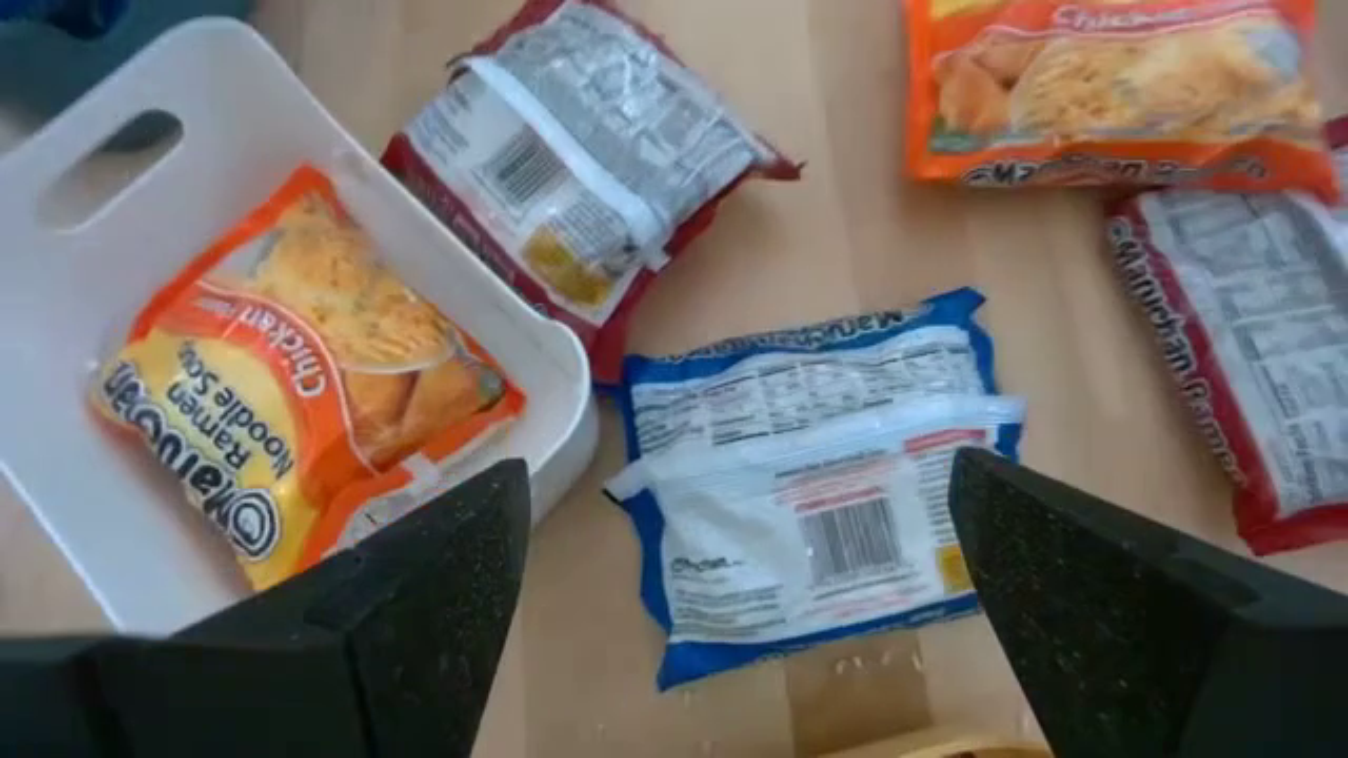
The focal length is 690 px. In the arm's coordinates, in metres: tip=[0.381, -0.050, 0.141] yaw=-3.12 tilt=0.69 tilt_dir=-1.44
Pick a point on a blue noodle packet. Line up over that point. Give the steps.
Blue noodle packet: pixel (811, 485)
Where the gripper would land: (736, 549)
Offset right in the picture ≈ 0.025 m
Offset up in the picture ≈ 0.020 m
Picture right, in the arm's axes = (cos(yaw), sin(yaw)) = (cos(-3.12), sin(-3.12)) = (-1.000, -0.022)
Picture up, in the arm's axes = (-sin(yaw), cos(yaw)) = (0.022, -1.000)
Move = offset right × picture right + offset up × picture up = 0.025 × (-1.000, -0.022) + 0.020 × (0.022, -1.000) = (-0.025, -0.021) m
Goal = tip + move = (0.381, -0.050) + (-0.025, -0.021) = (0.356, -0.071) m
Length of the move = √((-0.025)² + (-0.021)²) = 0.033 m
Lined up already (within 0.02 m)? 0.033 ≥ 0.02, so no
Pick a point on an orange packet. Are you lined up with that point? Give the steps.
Orange packet: pixel (295, 401)
Where the gripper would land: (736, 549)
Offset right in the picture ≈ -0.141 m
Offset up in the picture ≈ 0.045 m
Picture right, in the arm's axes = (cos(yaw), sin(yaw)) = (cos(-3.12), sin(-3.12)) = (-1.000, -0.022)
Picture up, in the arm's axes = (-sin(yaw), cos(yaw)) = (0.022, -1.000)
Move = offset right × picture right + offset up × picture up = -0.141 × (-1.000, -0.022) + 0.045 × (0.022, -1.000) = (0.142, -0.042) m
Goal = tip + move = (0.381, -0.050) + (0.142, -0.042) = (0.523, -0.092) m
Length of the move = √(0.142² + (-0.042)²) = 0.148 m
Lined up (within 0.02 m)? 0.148 ≥ 0.02, so no
